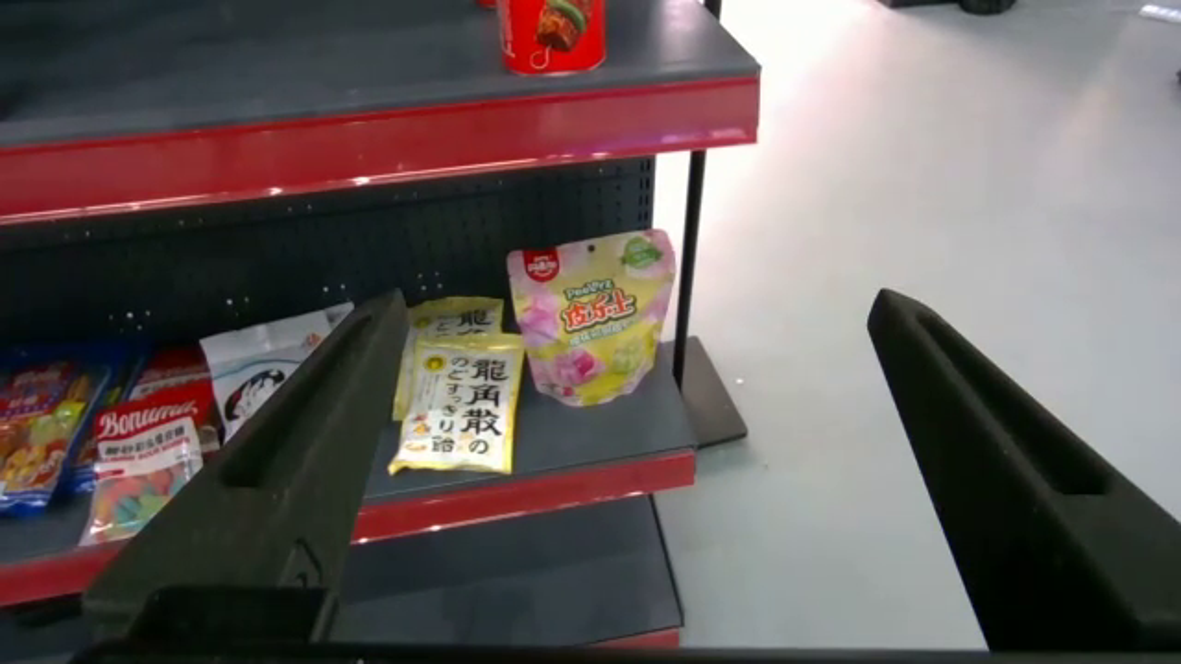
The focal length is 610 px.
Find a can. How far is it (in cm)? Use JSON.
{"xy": [550, 28], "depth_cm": 33.7}
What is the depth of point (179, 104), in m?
0.34
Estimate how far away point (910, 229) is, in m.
1.81
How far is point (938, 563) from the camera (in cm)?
113.6
